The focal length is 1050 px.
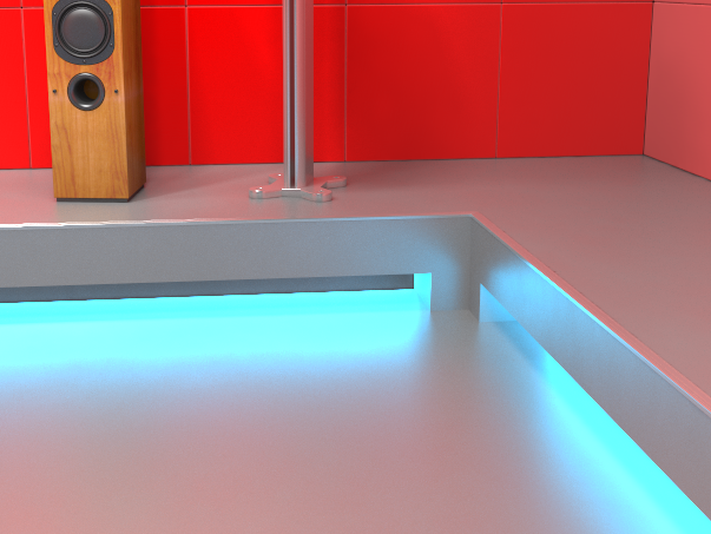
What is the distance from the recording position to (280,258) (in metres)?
2.60

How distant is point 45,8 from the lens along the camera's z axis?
261cm

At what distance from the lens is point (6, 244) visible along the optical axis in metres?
2.48

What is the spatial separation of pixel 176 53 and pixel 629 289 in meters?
1.72

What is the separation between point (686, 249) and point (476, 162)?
113 centimetres

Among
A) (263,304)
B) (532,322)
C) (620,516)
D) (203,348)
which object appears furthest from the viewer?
(263,304)

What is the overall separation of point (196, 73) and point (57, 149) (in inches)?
25.7

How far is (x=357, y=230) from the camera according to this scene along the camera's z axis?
2.62 m

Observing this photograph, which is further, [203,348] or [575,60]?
[575,60]

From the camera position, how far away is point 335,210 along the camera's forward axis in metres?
2.68

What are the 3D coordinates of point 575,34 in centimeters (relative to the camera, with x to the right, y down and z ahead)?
(71, -75, 338)

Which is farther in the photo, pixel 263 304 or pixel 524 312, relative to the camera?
pixel 263 304

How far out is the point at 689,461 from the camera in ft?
5.12

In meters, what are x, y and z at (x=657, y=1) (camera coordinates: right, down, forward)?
(0.96, -0.85, 3.37)

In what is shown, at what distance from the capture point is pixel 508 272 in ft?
7.77

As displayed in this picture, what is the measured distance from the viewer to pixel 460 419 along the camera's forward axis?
206 centimetres

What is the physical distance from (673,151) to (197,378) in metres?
1.81

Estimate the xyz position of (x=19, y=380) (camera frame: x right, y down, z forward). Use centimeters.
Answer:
(-72, 24, 221)

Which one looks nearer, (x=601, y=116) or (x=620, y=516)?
(x=620, y=516)

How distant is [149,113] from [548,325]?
5.33ft

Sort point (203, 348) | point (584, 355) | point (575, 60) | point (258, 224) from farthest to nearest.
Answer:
point (575, 60), point (258, 224), point (203, 348), point (584, 355)

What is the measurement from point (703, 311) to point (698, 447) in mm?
449

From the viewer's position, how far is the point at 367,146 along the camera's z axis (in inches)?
133
